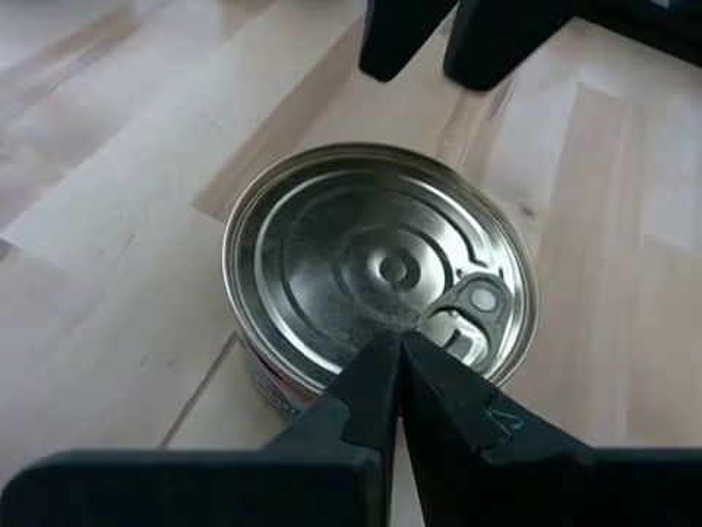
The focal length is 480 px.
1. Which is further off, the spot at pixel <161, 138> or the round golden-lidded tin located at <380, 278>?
spot at pixel <161, 138>
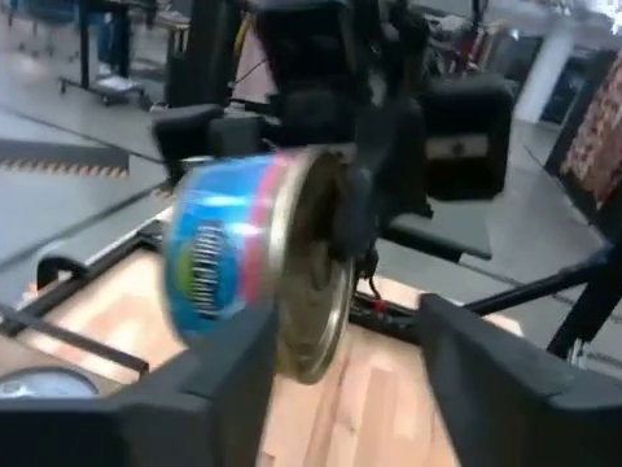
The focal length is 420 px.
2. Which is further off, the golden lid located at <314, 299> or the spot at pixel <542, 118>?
spot at pixel <542, 118>
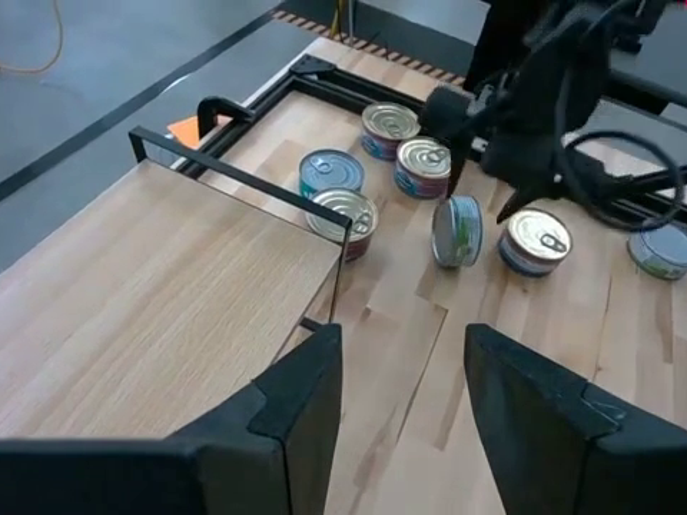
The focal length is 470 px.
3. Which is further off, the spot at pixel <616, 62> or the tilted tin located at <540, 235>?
spot at pixel <616, 62>
